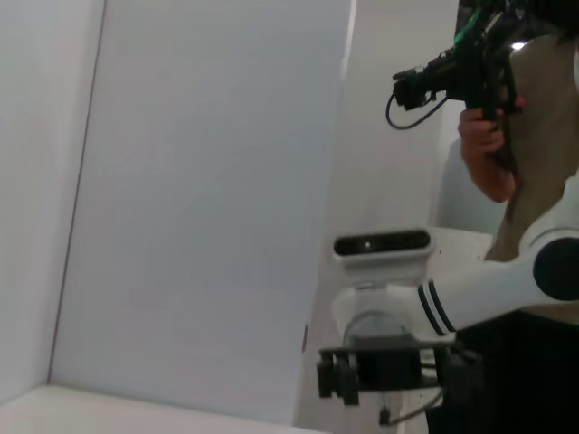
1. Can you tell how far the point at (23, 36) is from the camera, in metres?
0.710 metres
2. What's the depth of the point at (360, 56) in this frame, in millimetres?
1766 millimetres
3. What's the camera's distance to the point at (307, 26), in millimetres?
865 millimetres
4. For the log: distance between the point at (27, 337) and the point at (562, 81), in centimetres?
95.2 centimetres
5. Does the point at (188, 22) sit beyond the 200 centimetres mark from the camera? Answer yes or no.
No
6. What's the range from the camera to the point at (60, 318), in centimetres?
88.4 centimetres
